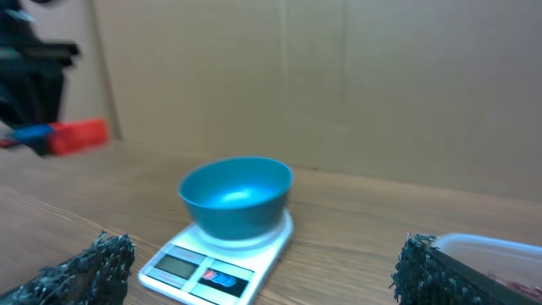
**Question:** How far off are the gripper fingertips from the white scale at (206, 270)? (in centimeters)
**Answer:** 29.2cm.

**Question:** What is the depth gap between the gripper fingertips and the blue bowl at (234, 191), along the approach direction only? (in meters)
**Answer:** 0.337m.

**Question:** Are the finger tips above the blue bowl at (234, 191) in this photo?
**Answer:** No.

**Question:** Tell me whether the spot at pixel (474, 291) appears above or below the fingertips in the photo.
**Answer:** Below.

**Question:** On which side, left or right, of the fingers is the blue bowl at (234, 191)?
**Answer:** Left.

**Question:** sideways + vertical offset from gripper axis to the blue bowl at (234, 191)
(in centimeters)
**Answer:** Left: 6.3cm, down: 19.2cm.

